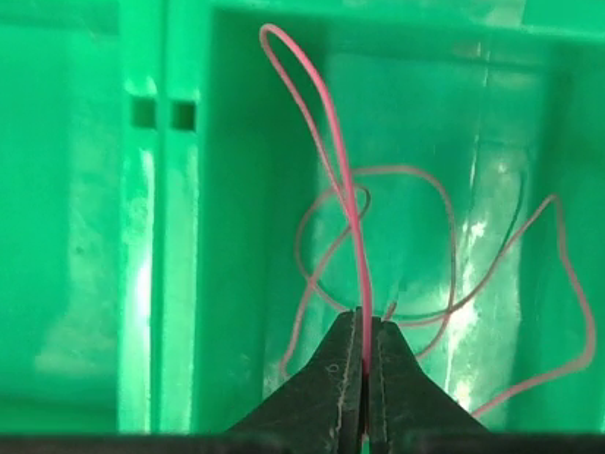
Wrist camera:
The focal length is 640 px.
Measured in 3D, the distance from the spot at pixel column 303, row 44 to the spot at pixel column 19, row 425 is 17.6 centimetres.
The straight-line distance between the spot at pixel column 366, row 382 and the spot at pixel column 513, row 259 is 13.4 centimetres.
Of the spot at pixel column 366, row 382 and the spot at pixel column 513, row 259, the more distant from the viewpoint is the spot at pixel column 513, row 259.
